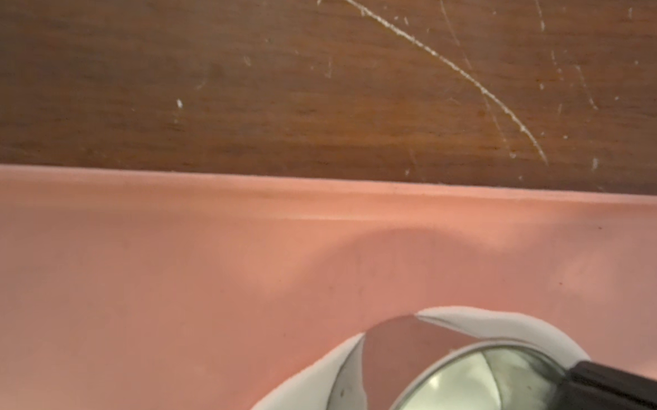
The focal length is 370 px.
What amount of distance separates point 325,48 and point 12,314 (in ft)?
0.360

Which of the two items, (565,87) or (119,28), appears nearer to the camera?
(119,28)

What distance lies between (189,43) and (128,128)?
1.11 inches

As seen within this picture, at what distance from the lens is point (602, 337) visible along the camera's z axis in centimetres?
14.7

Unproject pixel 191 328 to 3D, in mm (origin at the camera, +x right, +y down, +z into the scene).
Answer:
(-39, 33, 105)

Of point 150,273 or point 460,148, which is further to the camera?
point 460,148

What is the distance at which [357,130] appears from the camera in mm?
124

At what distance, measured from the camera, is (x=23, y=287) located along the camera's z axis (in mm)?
95

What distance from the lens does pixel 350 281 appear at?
11.9 centimetres

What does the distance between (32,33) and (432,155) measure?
0.117 meters

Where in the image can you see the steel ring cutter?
[346, 400]

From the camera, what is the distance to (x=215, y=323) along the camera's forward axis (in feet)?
0.349

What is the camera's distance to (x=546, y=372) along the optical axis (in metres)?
0.104

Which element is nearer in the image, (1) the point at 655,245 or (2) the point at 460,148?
(2) the point at 460,148

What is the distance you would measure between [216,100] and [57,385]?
83 mm

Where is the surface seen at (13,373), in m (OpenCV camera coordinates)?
(-0.079, 0.040, 0.092)

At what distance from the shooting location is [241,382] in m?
0.107

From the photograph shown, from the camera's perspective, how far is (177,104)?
0.358ft
